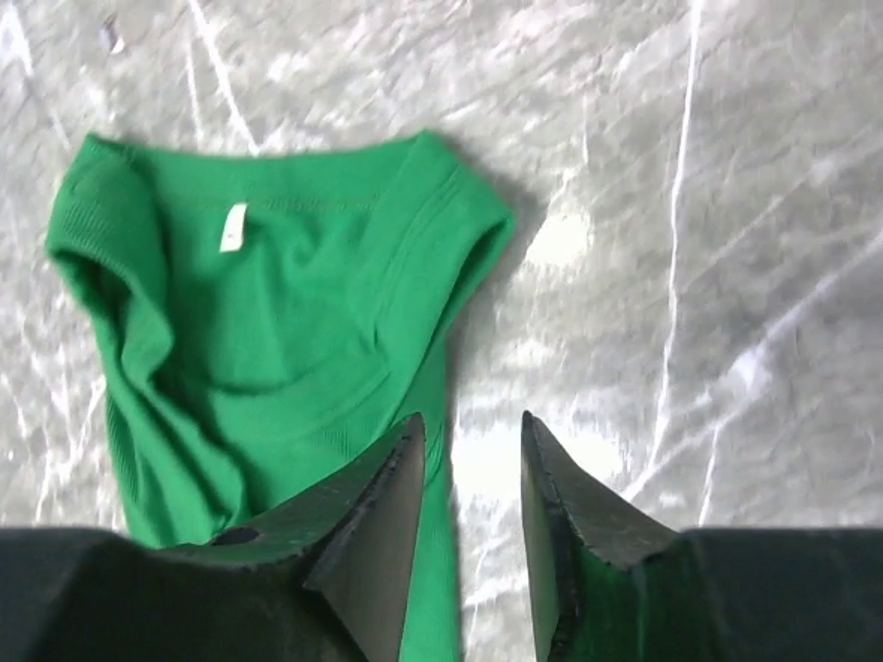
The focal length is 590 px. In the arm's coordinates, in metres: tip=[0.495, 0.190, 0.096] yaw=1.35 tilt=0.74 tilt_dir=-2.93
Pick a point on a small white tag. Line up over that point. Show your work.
Small white tag: pixel (231, 243)
Where the gripper would land: (553, 363)
Gap right in the image ≈ -0.130 m
Gap up in the image ≈ 0.045 m
Image right, in the arm's axes = (cos(yaw), sin(yaw)) = (cos(1.35), sin(1.35)) = (0.219, 0.976)
Image up, in the arm's axes = (-sin(yaw), cos(yaw)) = (-0.976, 0.219)
Move = gap right * image right + gap up * image up = -0.130 * (0.219, 0.976) + 0.045 * (-0.976, 0.219) = (-0.072, -0.117) m
Goal = tip + move = (0.495, 0.190) + (-0.072, -0.117) = (0.423, 0.073) m
Length of the move = sqrt((-0.072)^2 + (-0.117)^2) = 0.137 m
Lined up before the move (within 0.02 m)? 0.137 >= 0.02, so no
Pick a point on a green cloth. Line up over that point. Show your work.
Green cloth: pixel (261, 360)
Where the gripper would land: (553, 363)
Gap right in the image ≈ -0.133 m
Gap up in the image ≈ -0.007 m
Image right, in the arm's axes = (cos(yaw), sin(yaw)) = (cos(1.35), sin(1.35)) = (0.219, 0.976)
Image up, in the arm's axes = (-sin(yaw), cos(yaw)) = (-0.976, 0.219)
Move = gap right * image right + gap up * image up = -0.133 * (0.219, 0.976) + (-0.007) * (-0.976, 0.219) = (-0.022, -0.131) m
Goal = tip + move = (0.495, 0.190) + (-0.022, -0.131) = (0.473, 0.059) m
Length of the move = sqrt((-0.022)^2 + (-0.131)^2) = 0.133 m
Lined up before the move (within 0.02 m)? 0.133 >= 0.02, so no
